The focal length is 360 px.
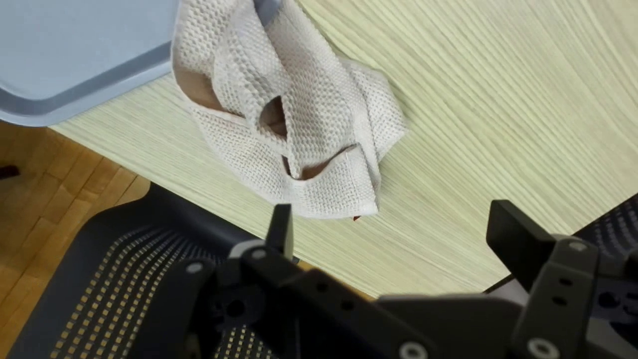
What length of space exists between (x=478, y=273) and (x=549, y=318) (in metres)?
0.482

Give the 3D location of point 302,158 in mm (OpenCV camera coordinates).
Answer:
(-17, -15, 316)

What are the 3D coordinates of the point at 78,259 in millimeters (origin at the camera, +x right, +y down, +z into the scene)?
(-331, 113, 492)

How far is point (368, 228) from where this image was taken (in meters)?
0.452

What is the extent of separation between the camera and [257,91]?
27.0cm

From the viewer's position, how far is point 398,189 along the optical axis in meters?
0.420

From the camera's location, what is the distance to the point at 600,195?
443mm

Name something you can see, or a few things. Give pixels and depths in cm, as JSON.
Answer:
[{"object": "crumpled beige cloth", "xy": [319, 114], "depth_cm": 32.3}, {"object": "grey tray", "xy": [85, 45], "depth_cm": 31.0}]

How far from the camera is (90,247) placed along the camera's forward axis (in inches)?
20.03

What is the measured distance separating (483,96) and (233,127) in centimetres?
24.6

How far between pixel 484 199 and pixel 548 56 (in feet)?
0.558

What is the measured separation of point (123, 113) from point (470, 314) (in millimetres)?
358

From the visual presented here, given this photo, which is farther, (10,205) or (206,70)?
(10,205)

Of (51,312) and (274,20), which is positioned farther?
(51,312)

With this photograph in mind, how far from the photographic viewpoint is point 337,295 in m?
0.086

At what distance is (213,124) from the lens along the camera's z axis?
332 millimetres

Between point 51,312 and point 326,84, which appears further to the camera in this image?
point 51,312

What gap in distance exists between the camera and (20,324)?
1692mm
